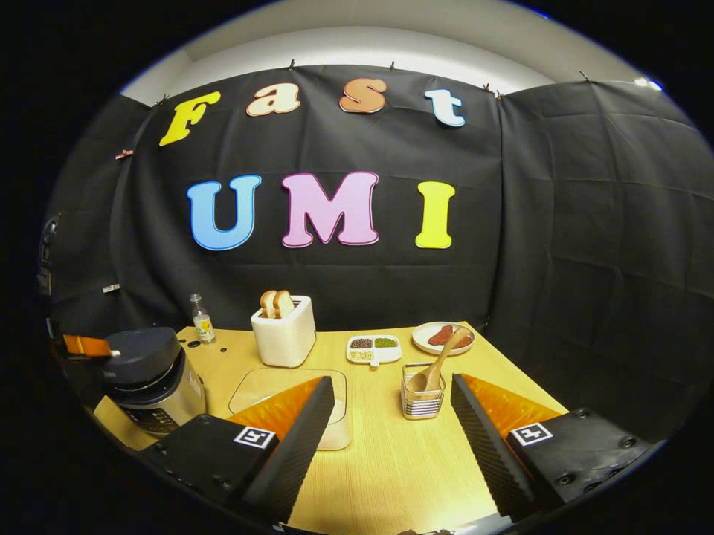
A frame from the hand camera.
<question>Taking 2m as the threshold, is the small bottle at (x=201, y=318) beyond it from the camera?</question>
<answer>no</answer>
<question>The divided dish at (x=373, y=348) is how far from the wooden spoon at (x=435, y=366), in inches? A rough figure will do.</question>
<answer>12in</answer>
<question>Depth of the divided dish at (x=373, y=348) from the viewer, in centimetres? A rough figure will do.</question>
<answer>65cm</answer>
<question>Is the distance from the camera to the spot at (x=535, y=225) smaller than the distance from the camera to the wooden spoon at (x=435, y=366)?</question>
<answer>no</answer>
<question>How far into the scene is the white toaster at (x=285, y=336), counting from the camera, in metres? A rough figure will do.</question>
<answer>0.55m</answer>
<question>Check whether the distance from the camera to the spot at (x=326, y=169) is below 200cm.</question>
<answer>yes</answer>
